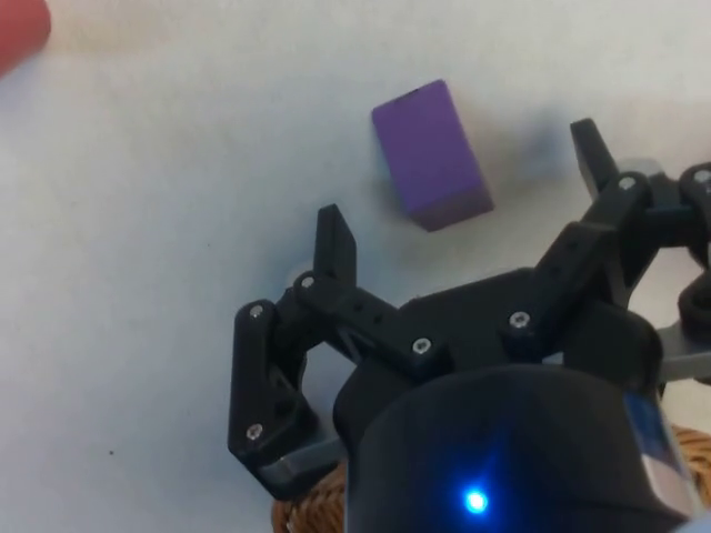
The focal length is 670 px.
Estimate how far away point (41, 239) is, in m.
0.29
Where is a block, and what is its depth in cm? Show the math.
Location: (432, 153)
Opposite edges: (404, 94), (455, 222)
Size in the image = √((455 - 404)² + (222 - 94)²) = 138 px
Actual size ≈ 5.3 cm
Depth = focal length · actual size / size in the image = 670 · 5.3 / 138 = 25.7 cm
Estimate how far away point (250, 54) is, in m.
0.24
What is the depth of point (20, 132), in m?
0.26
